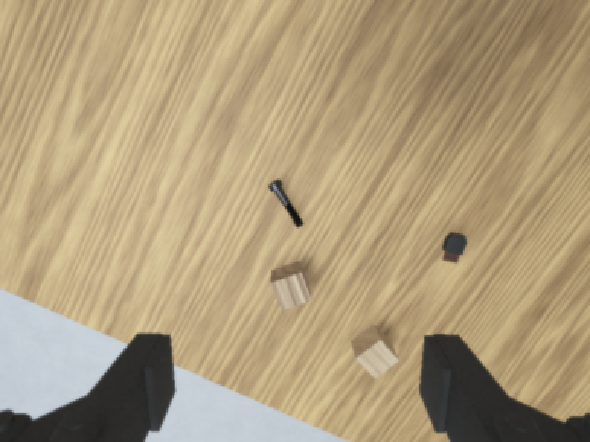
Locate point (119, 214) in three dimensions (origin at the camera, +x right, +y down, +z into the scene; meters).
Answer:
(-0.158, -0.007, 0.374)

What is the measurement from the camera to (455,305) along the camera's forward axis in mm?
412

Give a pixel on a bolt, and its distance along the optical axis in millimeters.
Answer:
(285, 201), 365 millimeters

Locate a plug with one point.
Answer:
(453, 246)

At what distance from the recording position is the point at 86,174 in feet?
1.189

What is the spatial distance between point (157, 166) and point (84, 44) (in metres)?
0.112

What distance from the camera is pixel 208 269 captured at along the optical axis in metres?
0.392

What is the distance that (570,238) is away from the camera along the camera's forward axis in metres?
0.396

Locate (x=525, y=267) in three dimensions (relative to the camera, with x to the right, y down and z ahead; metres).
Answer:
(0.220, 0.044, 0.403)

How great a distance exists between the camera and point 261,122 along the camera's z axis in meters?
0.355

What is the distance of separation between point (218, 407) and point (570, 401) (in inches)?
40.16

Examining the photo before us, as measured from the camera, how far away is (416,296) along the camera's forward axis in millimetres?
407

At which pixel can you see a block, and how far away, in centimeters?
(290, 285), 36.8 centimeters

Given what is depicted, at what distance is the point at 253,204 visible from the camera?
376 mm

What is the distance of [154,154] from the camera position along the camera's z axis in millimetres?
360

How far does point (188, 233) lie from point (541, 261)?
33.6cm
